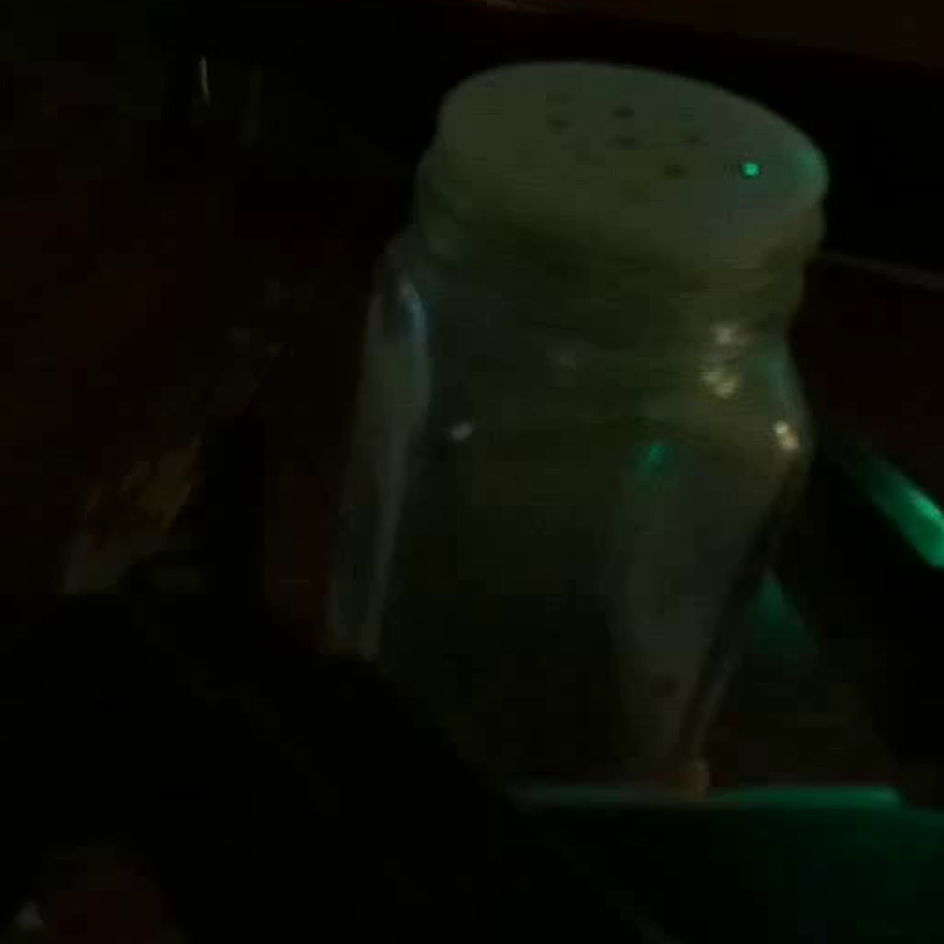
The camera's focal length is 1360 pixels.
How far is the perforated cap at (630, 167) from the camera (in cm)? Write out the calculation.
Real span ≈ 3.8 cm
Edges: (439, 126), (818, 208)
Span in pixels = √((818 - 439)² + (208 - 126)²) = 388 px
Depth = focal length · real span / span in pixels = 1360 · 3.8 / 388 = 13.3 cm
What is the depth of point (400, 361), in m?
0.14
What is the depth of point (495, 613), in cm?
15.1
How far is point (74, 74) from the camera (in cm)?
233.5
